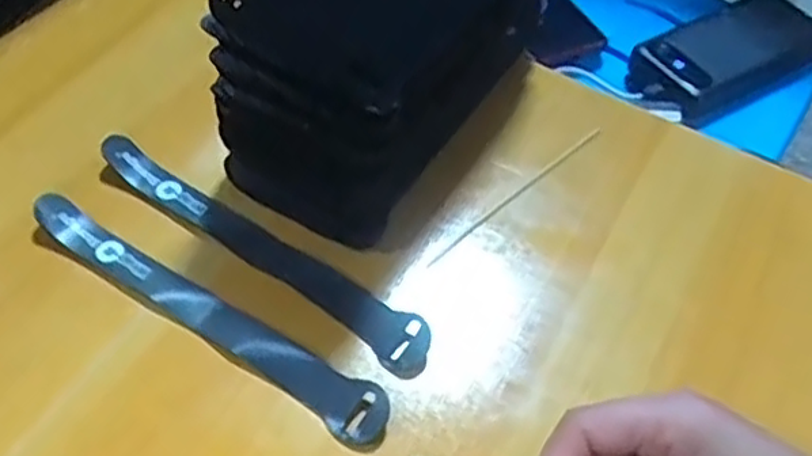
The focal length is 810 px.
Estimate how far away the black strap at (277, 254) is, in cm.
40.4
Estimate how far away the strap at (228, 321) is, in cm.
37.8
